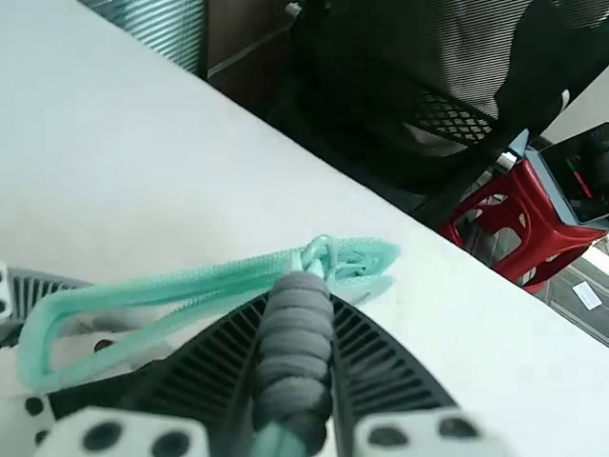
What is the distance between the camera and the surface at (x=112, y=31)? Round it. Say it as you would aloud.
Forty-nine centimetres.

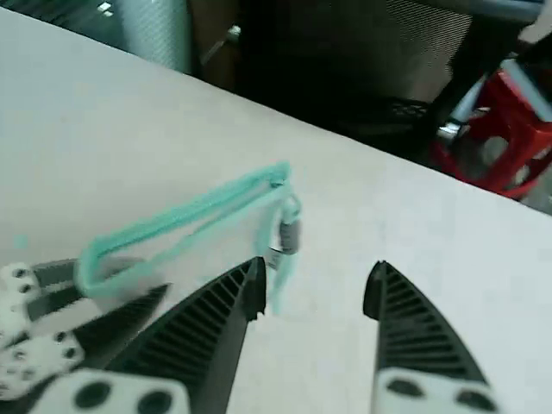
What is the distance between the camera and the surface at (x=287, y=381)? Round it. Say it as you would aloud.
Thirty-five centimetres.

